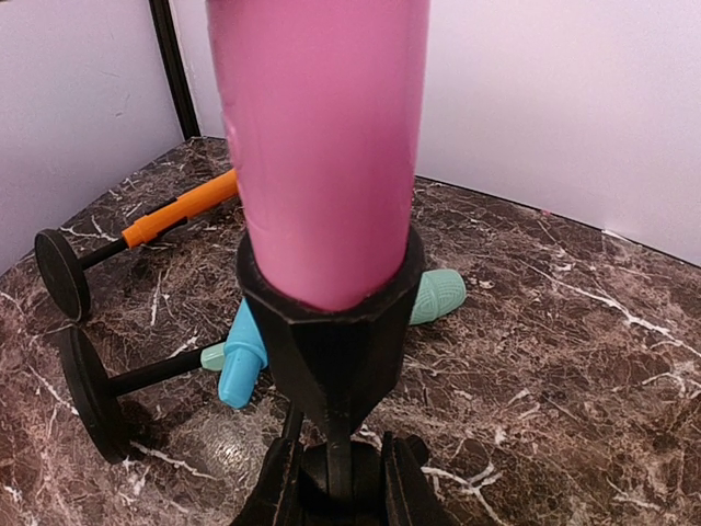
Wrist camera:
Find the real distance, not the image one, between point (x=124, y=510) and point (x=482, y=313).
The distance from point (x=124, y=510) to point (x=482, y=313) is 14.2in.
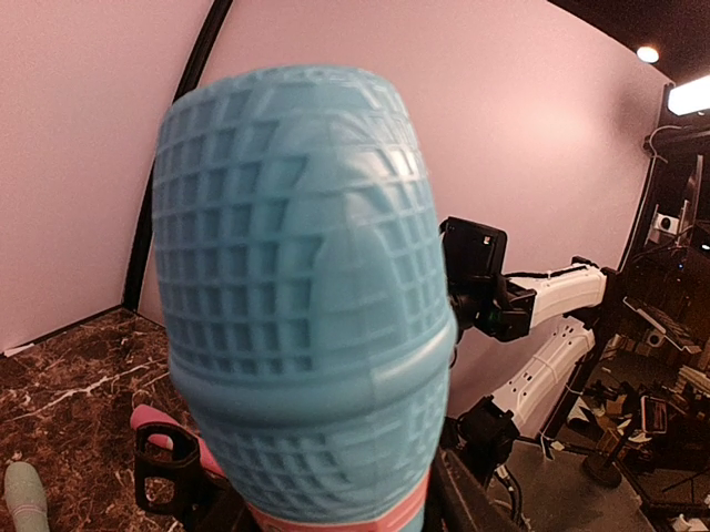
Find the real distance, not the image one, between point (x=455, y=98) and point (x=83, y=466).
The distance from point (x=455, y=98) to point (x=83, y=466) is 32.8in.
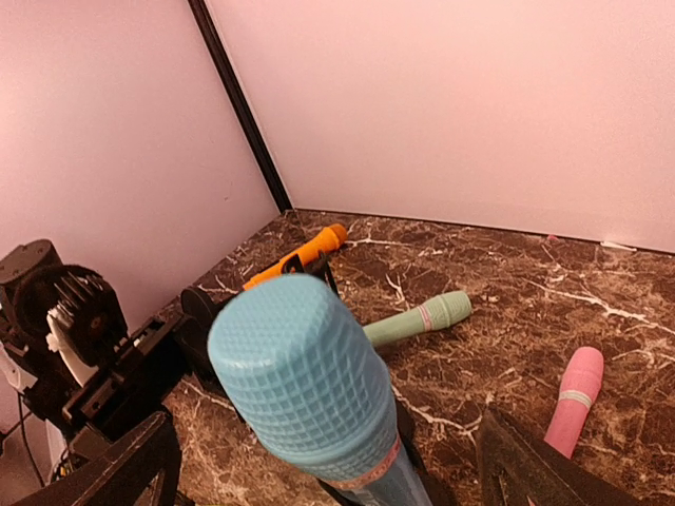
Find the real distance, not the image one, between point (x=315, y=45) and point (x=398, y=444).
The distance from point (x=315, y=45) to point (x=398, y=444) is 28.7in.
